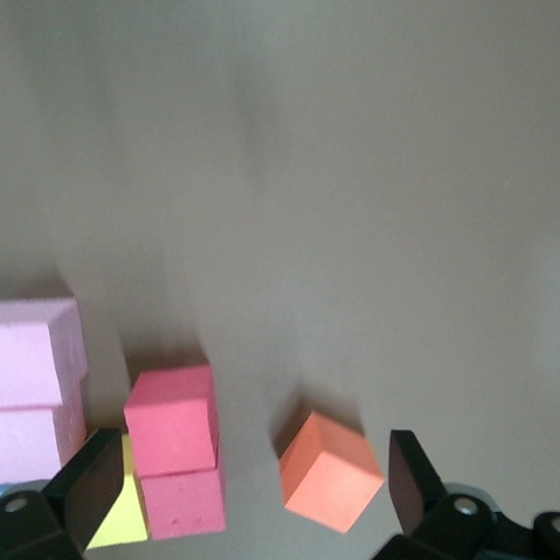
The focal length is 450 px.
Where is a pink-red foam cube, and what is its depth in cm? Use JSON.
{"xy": [185, 504], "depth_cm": 33.4}
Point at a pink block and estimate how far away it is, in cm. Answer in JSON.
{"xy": [25, 352], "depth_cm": 31.0}
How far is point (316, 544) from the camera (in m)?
0.447
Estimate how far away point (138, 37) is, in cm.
31.9
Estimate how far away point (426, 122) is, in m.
0.353
